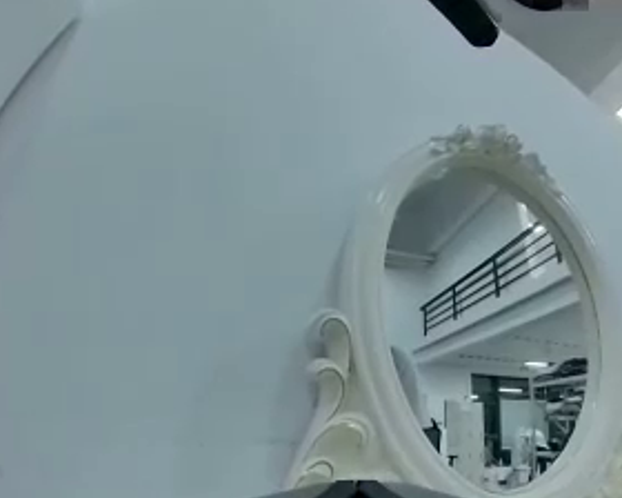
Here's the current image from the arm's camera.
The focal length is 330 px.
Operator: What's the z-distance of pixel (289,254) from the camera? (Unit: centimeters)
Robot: 49.0 cm from the camera.
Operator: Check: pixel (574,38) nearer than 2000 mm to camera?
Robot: No.
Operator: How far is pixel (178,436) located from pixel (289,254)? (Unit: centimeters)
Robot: roughly 28.7 cm
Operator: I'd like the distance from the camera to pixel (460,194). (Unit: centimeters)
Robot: Around 60.1 cm.
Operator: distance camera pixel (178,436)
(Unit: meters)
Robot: Close to 0.360 m.
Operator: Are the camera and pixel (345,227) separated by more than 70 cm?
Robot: No.
